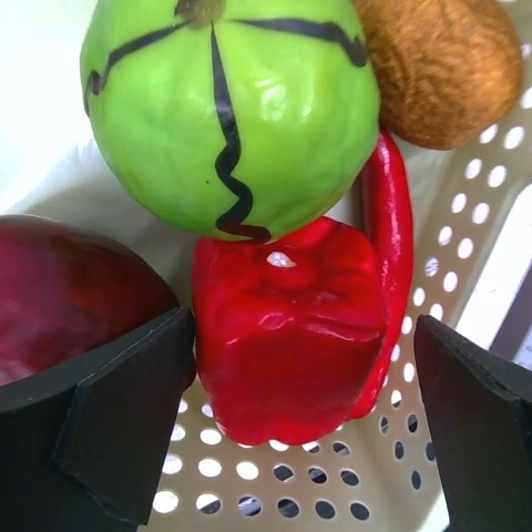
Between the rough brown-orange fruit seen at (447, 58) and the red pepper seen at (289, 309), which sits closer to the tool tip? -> the red pepper
